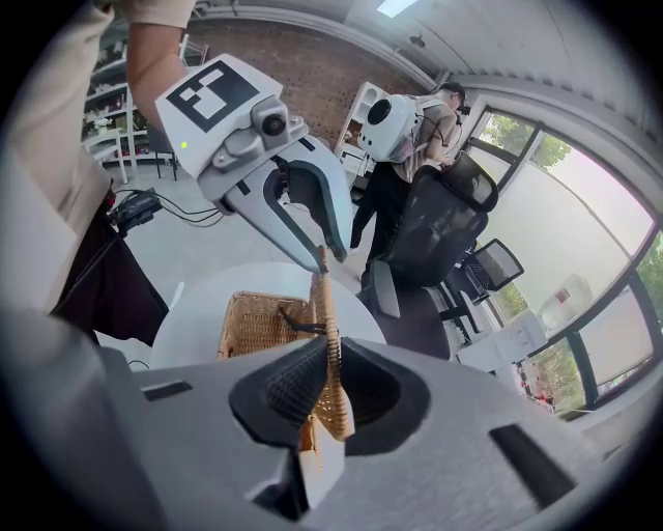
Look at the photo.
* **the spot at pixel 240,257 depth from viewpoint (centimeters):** 122.4
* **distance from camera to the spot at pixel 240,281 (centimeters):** 34.5
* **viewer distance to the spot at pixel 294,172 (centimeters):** 14.0
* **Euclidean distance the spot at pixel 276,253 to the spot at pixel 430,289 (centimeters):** 195.8
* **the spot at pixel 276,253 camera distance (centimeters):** 138.6
